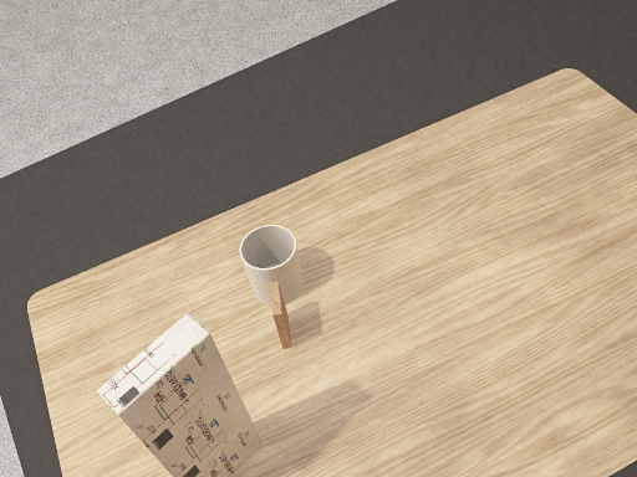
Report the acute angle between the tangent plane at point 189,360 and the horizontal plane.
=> 89°
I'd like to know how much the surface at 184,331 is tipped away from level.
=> 0°
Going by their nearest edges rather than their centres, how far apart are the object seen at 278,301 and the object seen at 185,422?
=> 65 mm
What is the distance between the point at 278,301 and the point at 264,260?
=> 79 mm
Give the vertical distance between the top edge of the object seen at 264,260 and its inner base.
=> 49 mm
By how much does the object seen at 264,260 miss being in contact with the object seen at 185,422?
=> 101 mm
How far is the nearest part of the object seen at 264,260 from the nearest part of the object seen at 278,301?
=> 10 mm
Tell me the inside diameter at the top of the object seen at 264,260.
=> 41 mm
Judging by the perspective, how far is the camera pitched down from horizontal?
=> 51°
